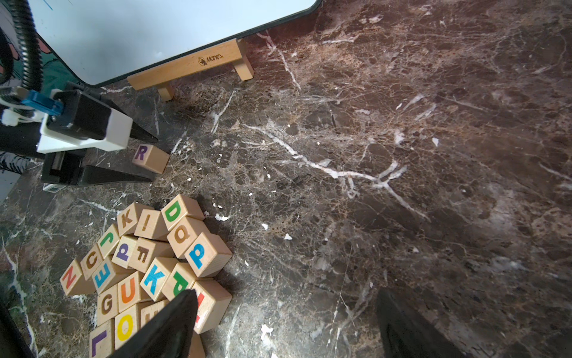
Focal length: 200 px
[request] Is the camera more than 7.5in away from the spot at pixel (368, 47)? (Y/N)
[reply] Y
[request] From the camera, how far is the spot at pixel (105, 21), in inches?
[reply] The camera is 10.6in from the spot at pixel (105, 21).
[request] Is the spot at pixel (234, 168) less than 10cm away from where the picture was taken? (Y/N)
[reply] N
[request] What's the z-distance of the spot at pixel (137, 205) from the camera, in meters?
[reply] Depth: 0.252m.
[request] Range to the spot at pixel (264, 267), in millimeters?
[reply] The depth is 203mm.
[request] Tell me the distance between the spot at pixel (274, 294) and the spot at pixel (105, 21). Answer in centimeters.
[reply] Straight line: 38.6cm.
